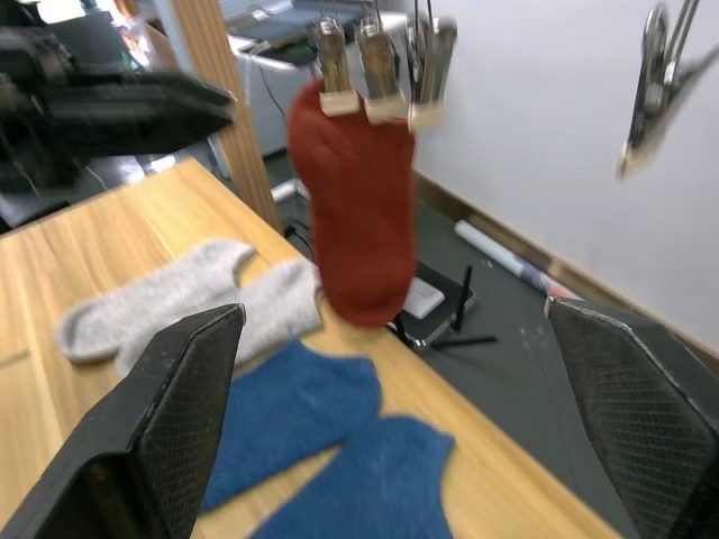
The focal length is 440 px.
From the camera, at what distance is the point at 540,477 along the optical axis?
0.294 meters

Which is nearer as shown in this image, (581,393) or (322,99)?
(581,393)

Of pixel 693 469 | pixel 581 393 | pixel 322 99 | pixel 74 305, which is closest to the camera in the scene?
pixel 693 469

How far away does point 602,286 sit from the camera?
46.81 inches

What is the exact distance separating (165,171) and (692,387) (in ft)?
2.285

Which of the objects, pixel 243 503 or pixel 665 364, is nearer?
pixel 665 364

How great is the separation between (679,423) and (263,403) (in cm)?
32.3

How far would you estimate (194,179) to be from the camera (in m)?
0.616

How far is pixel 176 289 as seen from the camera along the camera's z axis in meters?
0.426

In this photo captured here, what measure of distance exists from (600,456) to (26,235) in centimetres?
68.2

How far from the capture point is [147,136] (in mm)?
167

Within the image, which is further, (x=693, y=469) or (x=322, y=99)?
(x=322, y=99)

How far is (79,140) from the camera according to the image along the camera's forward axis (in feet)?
0.542

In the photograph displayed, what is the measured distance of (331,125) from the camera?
0.281 m

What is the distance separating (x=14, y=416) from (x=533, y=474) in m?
0.395

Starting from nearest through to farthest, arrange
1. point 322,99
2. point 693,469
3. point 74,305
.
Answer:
point 693,469 < point 322,99 < point 74,305

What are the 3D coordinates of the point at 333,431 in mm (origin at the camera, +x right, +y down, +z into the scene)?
(-21, 121, 326)

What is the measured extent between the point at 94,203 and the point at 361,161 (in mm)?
482

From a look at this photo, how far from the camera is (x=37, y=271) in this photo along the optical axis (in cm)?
49.9

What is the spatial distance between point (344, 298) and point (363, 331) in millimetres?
43

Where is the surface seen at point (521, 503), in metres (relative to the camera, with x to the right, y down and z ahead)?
(0.104, 0.152, 0.284)

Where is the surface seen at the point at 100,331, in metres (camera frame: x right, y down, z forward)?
(-0.232, 0.056, 0.389)

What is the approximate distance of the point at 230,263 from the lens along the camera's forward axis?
0.437 metres
